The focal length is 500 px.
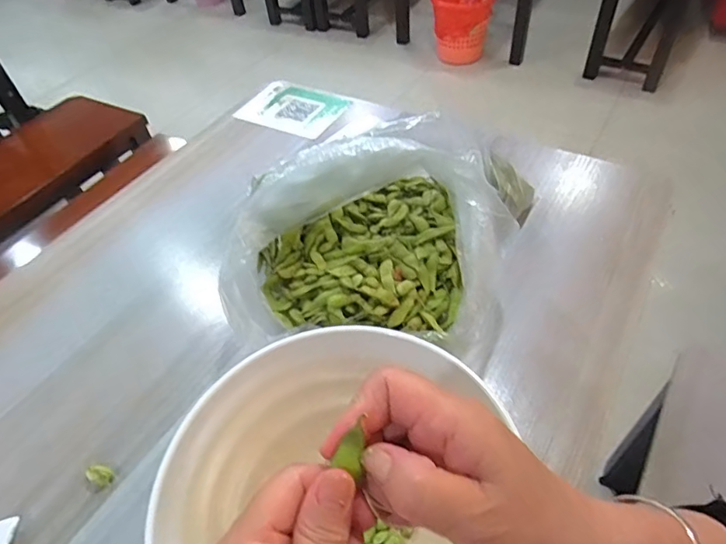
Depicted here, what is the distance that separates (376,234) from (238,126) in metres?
0.322

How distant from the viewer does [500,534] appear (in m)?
0.182

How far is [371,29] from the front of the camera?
2.522 m

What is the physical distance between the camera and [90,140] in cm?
139.1

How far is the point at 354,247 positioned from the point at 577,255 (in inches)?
8.88

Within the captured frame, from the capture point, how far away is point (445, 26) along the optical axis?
7.109 feet

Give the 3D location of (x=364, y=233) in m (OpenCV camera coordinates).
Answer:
(0.001, -0.040, 0.515)

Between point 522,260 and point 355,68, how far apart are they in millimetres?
2367

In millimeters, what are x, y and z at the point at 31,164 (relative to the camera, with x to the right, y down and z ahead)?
(-936, -304, 1401)

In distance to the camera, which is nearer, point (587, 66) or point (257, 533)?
point (257, 533)

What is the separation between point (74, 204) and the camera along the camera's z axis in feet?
4.107

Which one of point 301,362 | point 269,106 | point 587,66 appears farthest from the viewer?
point 587,66

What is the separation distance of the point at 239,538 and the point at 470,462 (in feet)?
0.301

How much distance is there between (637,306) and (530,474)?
33.2 centimetres

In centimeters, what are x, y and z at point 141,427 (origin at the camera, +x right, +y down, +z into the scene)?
(-19.0, 13.4, 42.7)

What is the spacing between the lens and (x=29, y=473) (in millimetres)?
402

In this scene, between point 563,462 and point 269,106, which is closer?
point 563,462

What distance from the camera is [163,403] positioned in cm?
44.3

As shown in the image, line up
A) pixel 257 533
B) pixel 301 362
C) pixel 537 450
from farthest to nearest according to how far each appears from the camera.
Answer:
pixel 537 450, pixel 301 362, pixel 257 533

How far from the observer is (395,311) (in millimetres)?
432

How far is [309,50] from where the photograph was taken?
2686 mm

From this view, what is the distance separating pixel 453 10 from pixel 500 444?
7.418 feet

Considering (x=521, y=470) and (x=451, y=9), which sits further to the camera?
(x=451, y=9)
